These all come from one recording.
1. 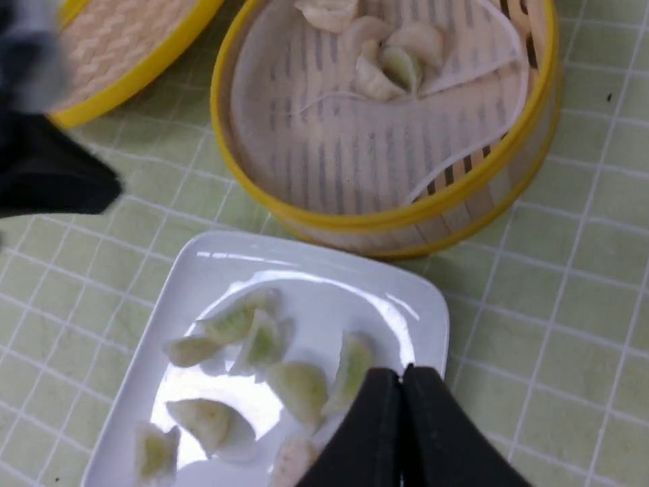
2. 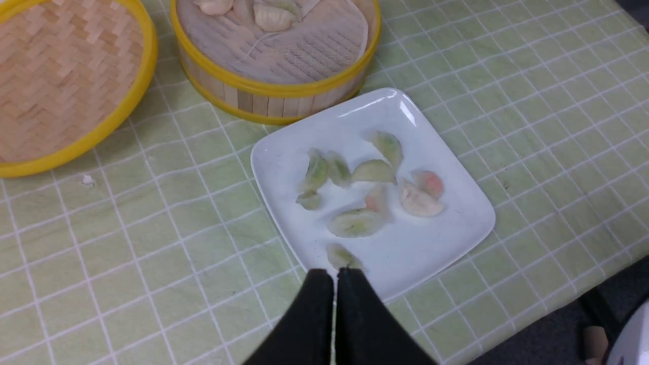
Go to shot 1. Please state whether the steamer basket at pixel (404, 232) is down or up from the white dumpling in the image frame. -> Up.
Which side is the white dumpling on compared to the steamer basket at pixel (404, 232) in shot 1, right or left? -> Left.
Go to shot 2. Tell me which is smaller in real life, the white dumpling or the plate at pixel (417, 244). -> The white dumpling.
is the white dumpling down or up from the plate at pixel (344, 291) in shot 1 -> Down.
